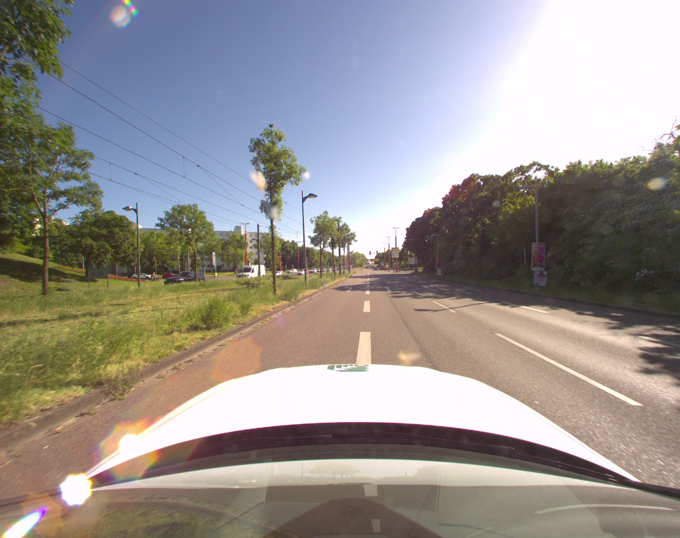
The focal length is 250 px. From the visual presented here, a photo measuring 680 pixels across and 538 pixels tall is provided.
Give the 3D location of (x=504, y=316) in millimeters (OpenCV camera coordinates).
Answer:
(4812, 1466, 7677)

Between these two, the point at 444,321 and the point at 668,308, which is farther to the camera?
the point at 668,308

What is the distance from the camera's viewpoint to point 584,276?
13797 mm

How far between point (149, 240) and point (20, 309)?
82130 mm

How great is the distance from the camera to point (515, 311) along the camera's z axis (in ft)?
28.6

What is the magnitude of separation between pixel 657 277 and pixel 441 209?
21077 mm

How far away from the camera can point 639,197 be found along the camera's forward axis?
46.3ft

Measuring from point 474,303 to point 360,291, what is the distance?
24.9 feet

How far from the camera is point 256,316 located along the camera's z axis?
24.6 feet

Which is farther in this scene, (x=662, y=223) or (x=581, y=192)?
(x=581, y=192)

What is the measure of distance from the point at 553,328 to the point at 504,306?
376 cm

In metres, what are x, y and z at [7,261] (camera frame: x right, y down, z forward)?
(-33.95, -0.57, 25.63)

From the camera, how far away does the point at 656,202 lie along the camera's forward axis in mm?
13189

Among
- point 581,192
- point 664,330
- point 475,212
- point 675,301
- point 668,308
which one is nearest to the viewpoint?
point 664,330

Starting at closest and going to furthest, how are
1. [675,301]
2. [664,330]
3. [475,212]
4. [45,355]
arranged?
[45,355] < [664,330] < [675,301] < [475,212]

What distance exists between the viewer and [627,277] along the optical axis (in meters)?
11.6

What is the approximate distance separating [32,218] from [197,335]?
114 ft

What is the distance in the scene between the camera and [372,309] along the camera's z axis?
940cm

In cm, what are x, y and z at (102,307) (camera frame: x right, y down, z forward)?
(-990, 160, 1039)

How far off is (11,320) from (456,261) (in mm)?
40192

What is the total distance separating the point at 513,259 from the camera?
25215 mm

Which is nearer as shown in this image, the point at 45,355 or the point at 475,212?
the point at 45,355

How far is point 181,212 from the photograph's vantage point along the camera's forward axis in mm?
21784
